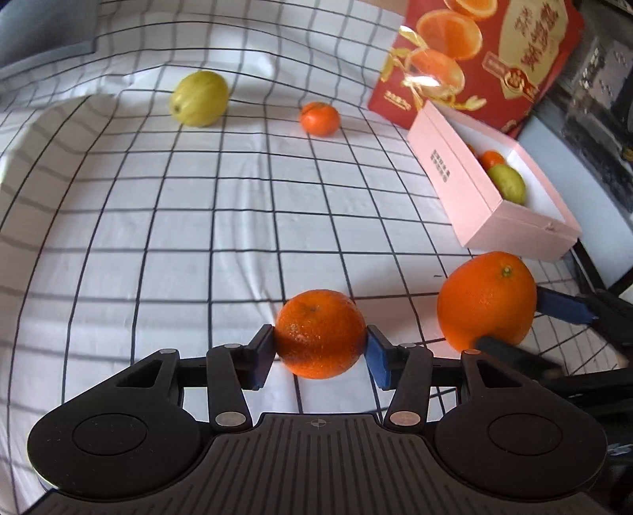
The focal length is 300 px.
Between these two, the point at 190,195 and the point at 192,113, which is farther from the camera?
the point at 192,113

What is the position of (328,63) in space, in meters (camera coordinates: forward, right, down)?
(0.350, 0.016, -0.279)

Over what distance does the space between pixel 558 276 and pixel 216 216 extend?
0.42 meters

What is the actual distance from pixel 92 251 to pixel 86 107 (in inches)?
8.14

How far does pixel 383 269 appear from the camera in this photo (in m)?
0.23

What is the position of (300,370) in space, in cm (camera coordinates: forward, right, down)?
(13.1, -0.8, 5.0)

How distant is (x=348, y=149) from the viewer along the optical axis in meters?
0.32

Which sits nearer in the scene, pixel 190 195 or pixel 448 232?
pixel 190 195

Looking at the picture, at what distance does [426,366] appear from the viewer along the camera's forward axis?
8.6cm

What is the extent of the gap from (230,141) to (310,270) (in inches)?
6.54

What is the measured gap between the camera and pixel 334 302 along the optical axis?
0.14m

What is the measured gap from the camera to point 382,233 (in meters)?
0.25

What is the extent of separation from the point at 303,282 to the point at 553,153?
0.47 m

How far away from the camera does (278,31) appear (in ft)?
1.04

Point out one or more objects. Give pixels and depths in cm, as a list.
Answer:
- checked cloth (245, 206): 22.9 cm
- mandarin (321, 334): 12.7 cm

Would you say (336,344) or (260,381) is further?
(336,344)

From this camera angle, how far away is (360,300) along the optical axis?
0.673 ft

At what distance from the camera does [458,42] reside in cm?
28.0
